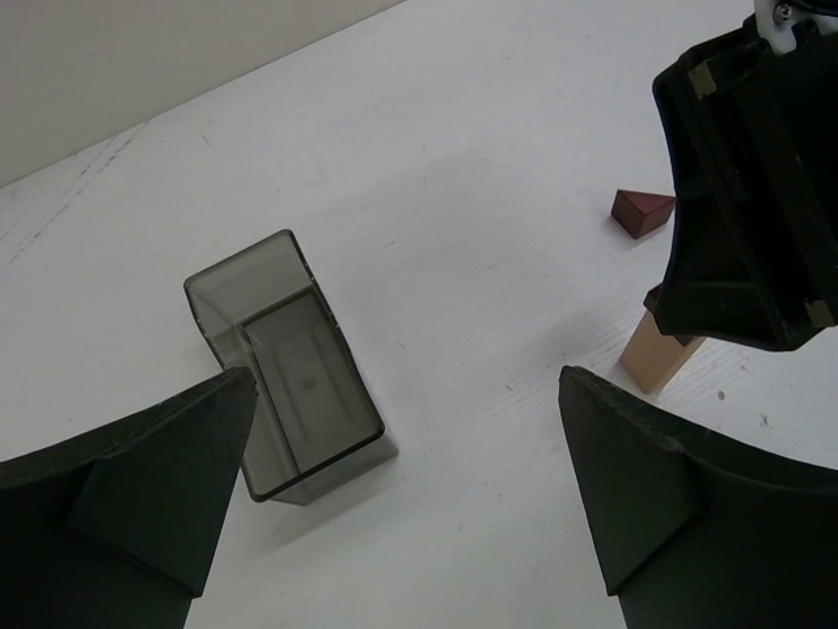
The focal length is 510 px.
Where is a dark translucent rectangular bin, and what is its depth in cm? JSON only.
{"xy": [291, 366], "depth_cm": 36.9}
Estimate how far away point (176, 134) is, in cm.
49.5
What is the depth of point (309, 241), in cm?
41.7
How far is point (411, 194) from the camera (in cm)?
42.2
